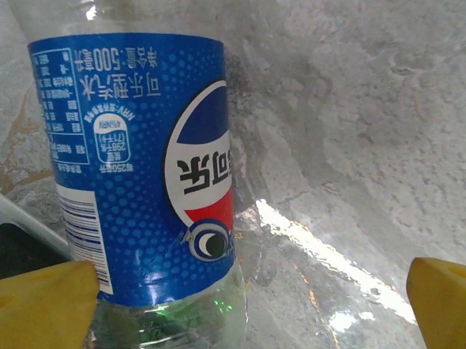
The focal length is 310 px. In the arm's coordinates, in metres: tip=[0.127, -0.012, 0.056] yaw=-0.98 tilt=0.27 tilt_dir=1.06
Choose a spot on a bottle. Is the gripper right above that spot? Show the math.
Bottle: pixel (127, 57)
Spot straight below the gripper: (264, 215)
Gap right in the picture ≈ -0.029 m
Gap up in the picture ≈ 0.063 m
Picture right, in the arm's axes = (cos(yaw), sin(yaw)) = (cos(-0.98), sin(-0.98)) = (0.557, -0.830)
Picture up, in the arm's axes = (-sin(yaw), cos(yaw)) = (0.830, 0.557)
Move = gap right × picture right + gap up × picture up = -0.029 × (0.557, -0.830) + 0.063 × (0.830, 0.557) = (0.036, 0.059) m
Goal = tip + move = (0.127, -0.012) + (0.036, 0.059) = (0.163, 0.047) m
Distance to move = √(0.036² + 0.059²) = 0.069 m
Lined up (within 0.02 m)? 0.069 ≥ 0.02, so no
